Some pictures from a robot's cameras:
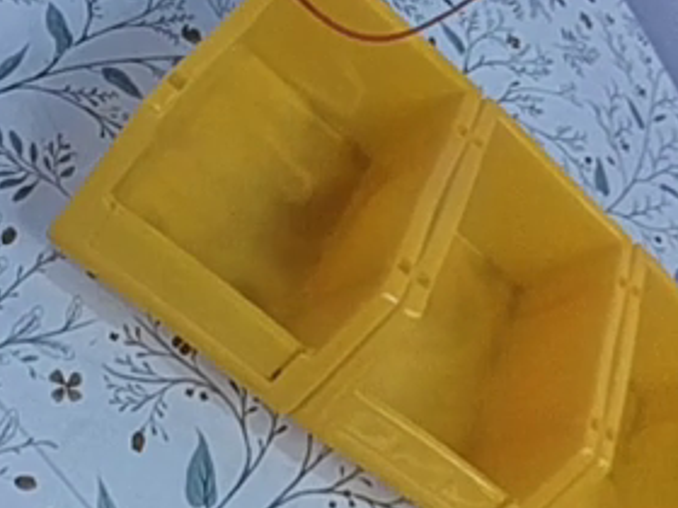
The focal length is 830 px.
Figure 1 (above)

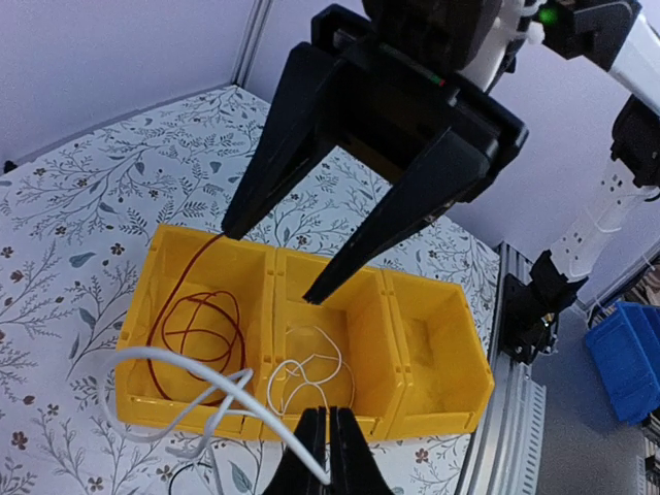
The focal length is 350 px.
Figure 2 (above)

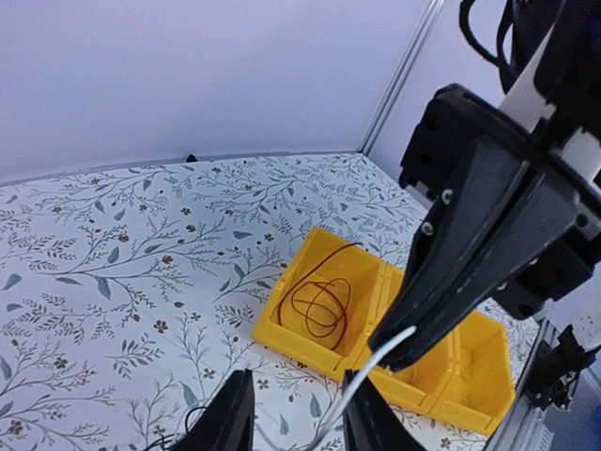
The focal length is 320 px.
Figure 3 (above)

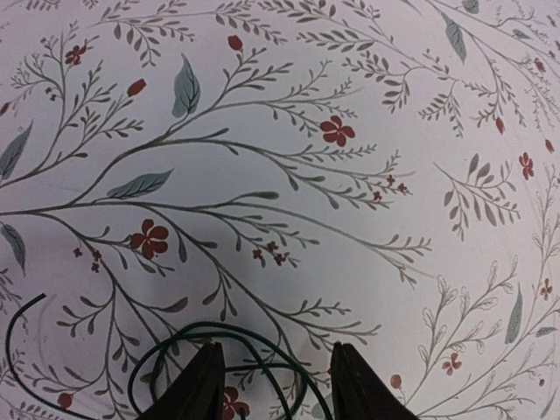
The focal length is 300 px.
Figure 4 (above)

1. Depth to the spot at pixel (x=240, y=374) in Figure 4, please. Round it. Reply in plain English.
I'd estimate 11 centimetres.
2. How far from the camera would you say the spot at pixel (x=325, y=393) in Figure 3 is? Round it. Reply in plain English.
34 centimetres from the camera.
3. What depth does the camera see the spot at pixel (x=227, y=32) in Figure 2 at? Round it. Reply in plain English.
65 centimetres from the camera.
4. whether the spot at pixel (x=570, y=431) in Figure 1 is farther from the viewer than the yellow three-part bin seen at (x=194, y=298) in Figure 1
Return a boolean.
true
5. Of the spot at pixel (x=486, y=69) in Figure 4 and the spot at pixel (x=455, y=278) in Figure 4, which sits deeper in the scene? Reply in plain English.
the spot at pixel (x=486, y=69) in Figure 4
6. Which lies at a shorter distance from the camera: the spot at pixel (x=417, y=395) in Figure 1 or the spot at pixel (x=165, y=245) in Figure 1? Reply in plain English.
The spot at pixel (x=165, y=245) in Figure 1 is closer to the camera.
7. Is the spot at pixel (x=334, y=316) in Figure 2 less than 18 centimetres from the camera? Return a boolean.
false
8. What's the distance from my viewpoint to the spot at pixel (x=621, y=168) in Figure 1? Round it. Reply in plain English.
It's about 61 centimetres away.
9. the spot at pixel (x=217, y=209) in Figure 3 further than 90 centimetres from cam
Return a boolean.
false
